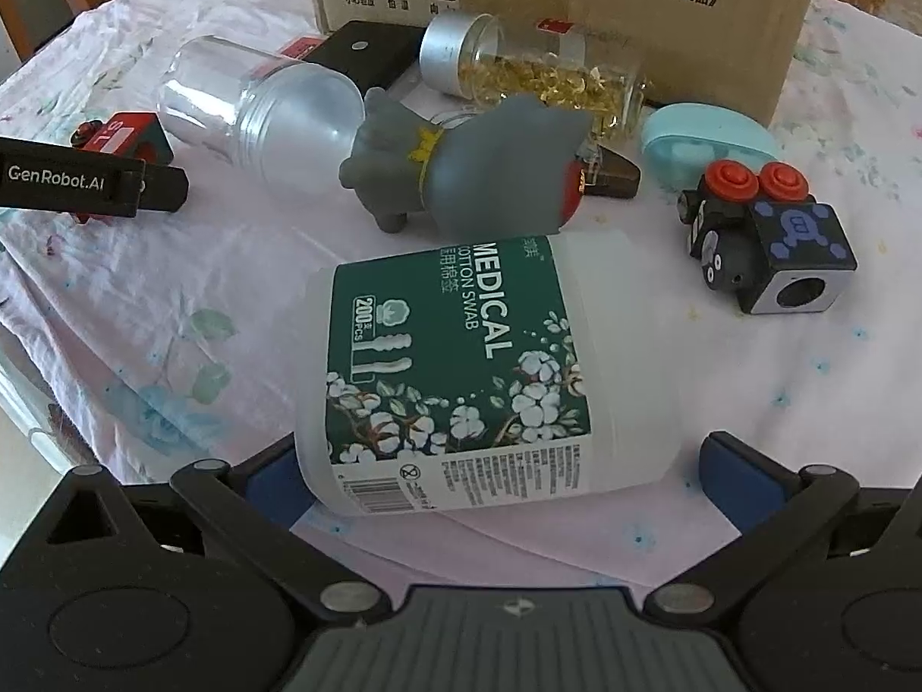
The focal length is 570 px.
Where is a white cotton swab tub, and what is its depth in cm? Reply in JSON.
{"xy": [477, 366], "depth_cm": 11.9}
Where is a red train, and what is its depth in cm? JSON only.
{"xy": [128, 137], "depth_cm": 18.9}
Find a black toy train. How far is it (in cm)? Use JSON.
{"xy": [765, 232], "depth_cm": 16.7}
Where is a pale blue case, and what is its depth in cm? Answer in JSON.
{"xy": [707, 146], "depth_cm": 20.3}
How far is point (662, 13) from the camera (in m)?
0.205
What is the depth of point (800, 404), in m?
0.160
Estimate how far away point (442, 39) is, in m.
0.217
